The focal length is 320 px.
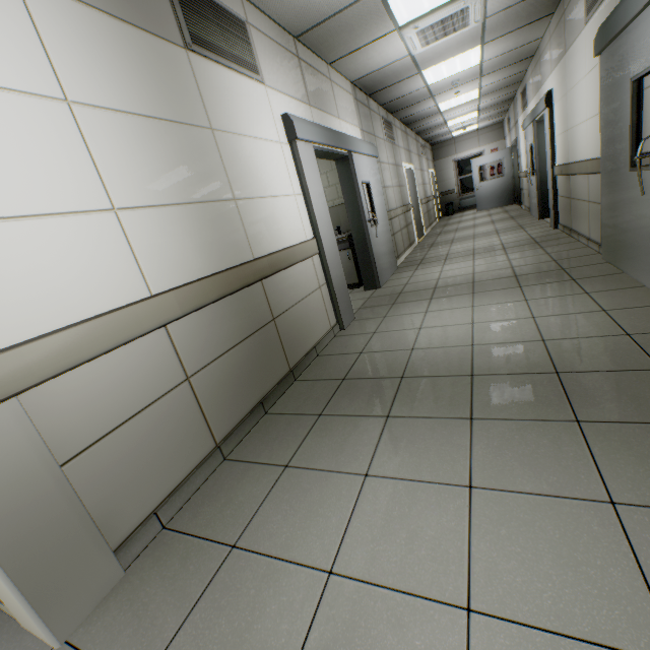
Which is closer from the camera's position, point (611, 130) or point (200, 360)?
point (200, 360)

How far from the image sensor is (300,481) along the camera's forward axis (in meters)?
1.78

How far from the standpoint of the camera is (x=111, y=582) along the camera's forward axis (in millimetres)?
1461

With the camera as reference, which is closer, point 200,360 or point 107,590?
point 107,590

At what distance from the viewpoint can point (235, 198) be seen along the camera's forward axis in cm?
253

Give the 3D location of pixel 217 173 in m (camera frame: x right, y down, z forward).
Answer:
(-0.79, -1.12, 2.39)

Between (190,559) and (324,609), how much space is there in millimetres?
709

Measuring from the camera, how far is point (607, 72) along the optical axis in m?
3.17

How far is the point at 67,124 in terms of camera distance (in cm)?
153

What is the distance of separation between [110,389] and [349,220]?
4.42 m

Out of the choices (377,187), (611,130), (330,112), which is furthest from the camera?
(377,187)

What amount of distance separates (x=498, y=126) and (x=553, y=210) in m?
10.9

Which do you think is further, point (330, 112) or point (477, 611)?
point (330, 112)

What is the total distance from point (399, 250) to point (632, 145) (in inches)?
182

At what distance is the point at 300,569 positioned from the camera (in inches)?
52.0

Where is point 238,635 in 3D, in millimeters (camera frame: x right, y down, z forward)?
(-309, 1103, 1155)

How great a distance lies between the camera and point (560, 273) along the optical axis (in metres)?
3.84

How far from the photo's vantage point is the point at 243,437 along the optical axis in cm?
231

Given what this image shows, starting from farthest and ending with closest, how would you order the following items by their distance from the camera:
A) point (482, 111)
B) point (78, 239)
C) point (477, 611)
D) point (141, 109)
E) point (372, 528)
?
point (482, 111), point (141, 109), point (78, 239), point (372, 528), point (477, 611)

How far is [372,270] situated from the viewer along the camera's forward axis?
541cm

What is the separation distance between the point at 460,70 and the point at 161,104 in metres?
6.61

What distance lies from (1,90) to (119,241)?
680mm

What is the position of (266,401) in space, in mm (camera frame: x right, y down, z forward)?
(-464, 610, 2584)
